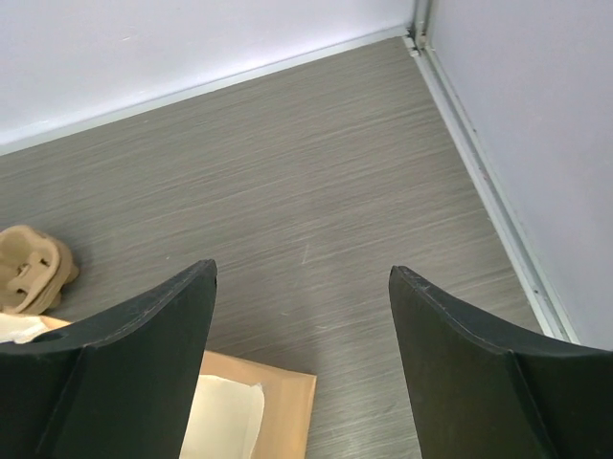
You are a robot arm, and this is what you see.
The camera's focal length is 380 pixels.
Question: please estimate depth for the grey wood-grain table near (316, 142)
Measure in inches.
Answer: 21.7

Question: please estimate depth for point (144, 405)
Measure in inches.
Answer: 3.4

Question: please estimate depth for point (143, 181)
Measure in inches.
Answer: 22.4

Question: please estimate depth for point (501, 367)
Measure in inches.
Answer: 2.5

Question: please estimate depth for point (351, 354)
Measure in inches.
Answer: 17.3

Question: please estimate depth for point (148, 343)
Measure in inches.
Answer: 3.5

